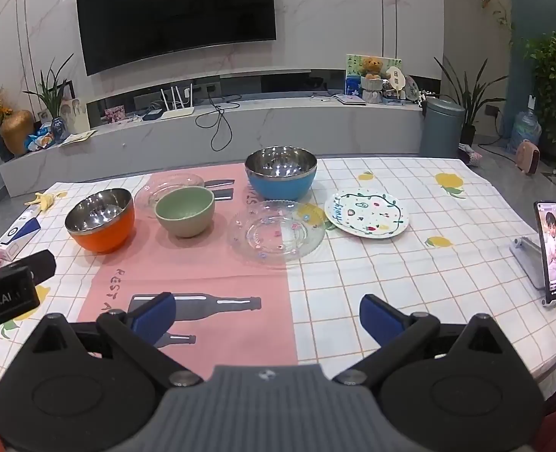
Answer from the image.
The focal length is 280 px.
[request] depth check: the spot at 55,244 vs the spot at 301,10, which is farther
[reply] the spot at 301,10
[request] What's the camera's distance to the spot at 272,72?
[reply] roughly 1.61 m
[request] Distance between the spot at 301,10 and the spot at 272,72 please
[reply] roughly 0.46 m
[request] between the spot at 299,73 and the spot at 134,249 which is further from camera
[reply] the spot at 299,73
[request] What's the camera depth reading for the spot at 469,96?
[reply] roughly 1.49 m
[request] Depth estimate for the spot at 336,29, please.
[reply] roughly 1.45 m
